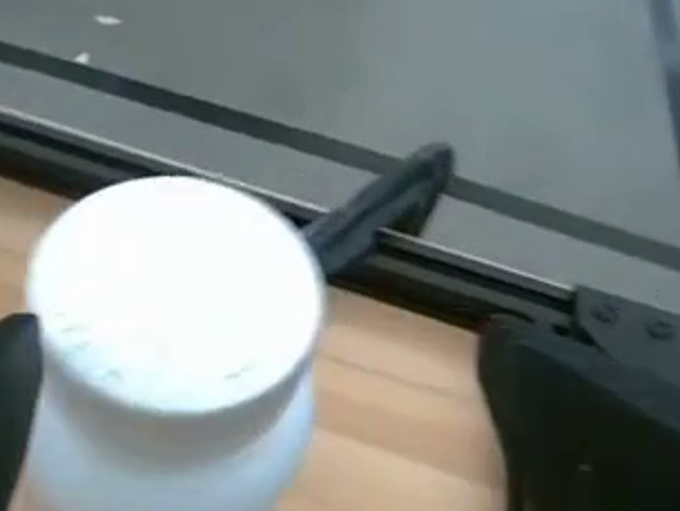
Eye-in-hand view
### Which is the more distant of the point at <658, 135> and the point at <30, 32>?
The point at <658, 135>

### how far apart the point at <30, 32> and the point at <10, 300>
Approx. 1.7 metres

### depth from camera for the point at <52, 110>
Approx. 1.6 metres

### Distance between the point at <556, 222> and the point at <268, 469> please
Approx. 1.7 metres

